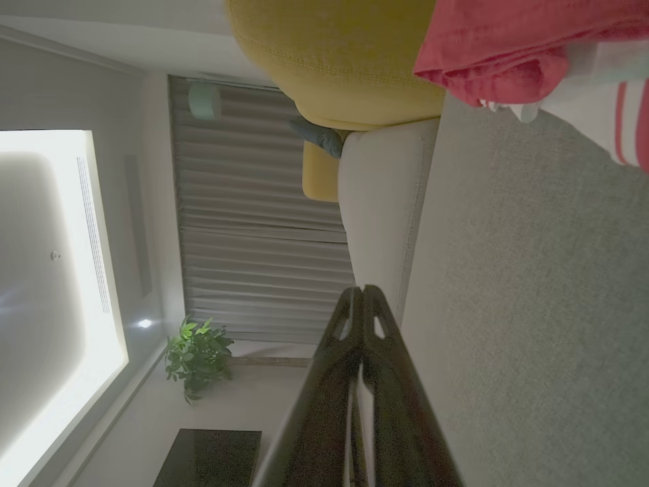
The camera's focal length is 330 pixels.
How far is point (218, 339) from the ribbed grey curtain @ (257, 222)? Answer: approx. 1.34 m
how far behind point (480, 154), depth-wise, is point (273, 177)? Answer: approx. 3.53 m
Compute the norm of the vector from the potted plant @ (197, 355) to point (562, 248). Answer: approx. 3.80 m
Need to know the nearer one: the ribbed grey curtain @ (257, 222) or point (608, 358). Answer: point (608, 358)
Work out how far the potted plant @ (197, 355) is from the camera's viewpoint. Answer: approx. 3.48 m
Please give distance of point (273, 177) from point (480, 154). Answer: approx. 3.65 m
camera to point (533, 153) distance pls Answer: approx. 0.18 m
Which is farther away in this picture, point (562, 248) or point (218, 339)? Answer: point (218, 339)
